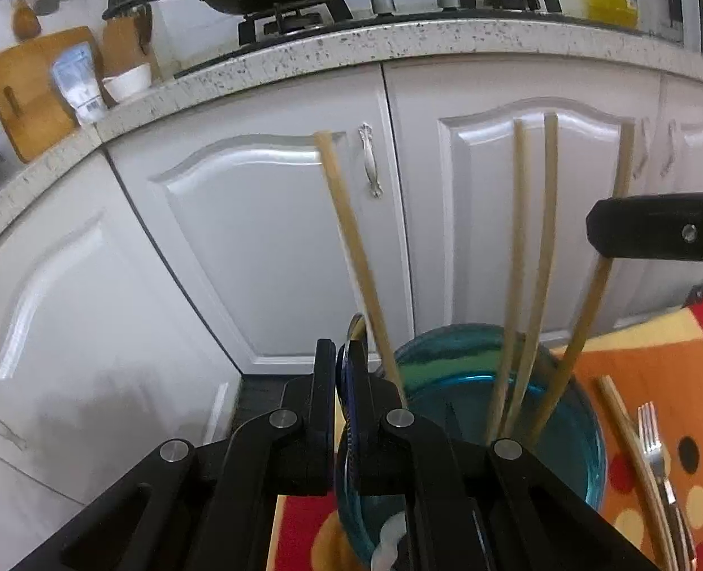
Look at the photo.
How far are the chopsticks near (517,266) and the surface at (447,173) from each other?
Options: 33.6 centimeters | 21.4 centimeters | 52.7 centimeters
21.4 centimeters
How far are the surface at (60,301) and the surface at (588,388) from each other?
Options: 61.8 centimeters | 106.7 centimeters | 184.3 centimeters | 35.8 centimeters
61.8 centimeters
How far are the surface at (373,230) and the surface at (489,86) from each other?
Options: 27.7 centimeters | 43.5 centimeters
27.7 centimeters
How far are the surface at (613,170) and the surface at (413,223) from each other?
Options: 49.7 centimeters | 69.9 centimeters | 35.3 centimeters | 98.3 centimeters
35.3 centimeters
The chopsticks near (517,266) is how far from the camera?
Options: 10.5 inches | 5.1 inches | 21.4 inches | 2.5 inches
21.4 inches
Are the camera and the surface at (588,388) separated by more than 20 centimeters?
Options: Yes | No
Yes
